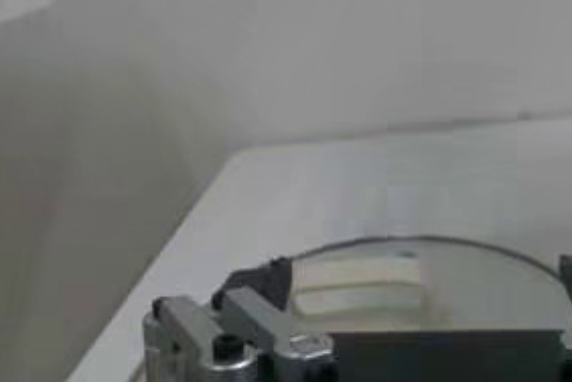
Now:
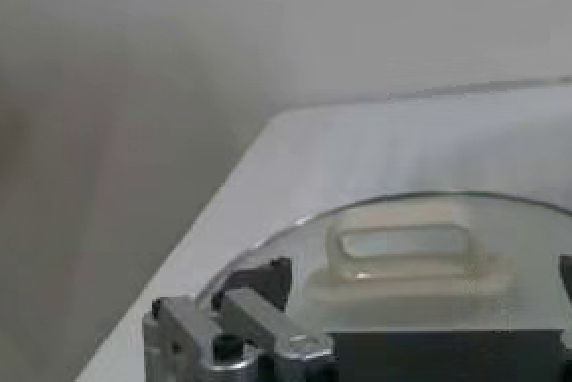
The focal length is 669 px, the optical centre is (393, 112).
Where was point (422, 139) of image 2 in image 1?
[382, 178]
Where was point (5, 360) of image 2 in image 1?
out of view
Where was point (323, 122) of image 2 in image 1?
[282, 161]
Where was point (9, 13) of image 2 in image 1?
out of view
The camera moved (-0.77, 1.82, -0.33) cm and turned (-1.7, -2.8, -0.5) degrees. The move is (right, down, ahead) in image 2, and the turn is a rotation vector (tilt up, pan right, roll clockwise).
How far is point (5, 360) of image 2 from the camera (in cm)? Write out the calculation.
Match in image 1: out of view, so can't triangulate
Depth ≈ 96.3 cm
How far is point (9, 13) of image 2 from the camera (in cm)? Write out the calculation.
Match in image 1: out of view, so can't triangulate
Depth ≈ 75.9 cm
